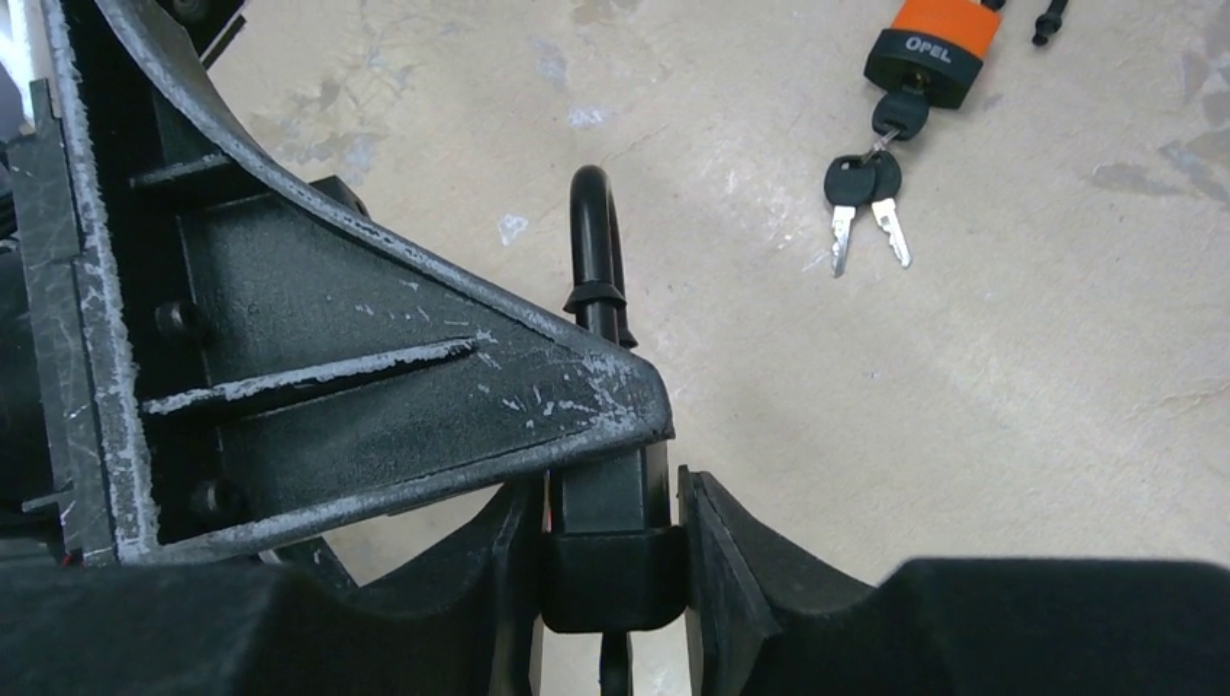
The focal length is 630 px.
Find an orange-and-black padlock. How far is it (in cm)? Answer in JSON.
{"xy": [934, 50], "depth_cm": 26.8}
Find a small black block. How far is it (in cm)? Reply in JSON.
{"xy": [612, 582], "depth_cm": 11.1}
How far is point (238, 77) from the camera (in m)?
0.390
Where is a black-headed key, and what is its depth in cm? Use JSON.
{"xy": [900, 115], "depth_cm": 27.3}
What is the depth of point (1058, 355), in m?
0.256
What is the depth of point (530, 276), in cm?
31.7
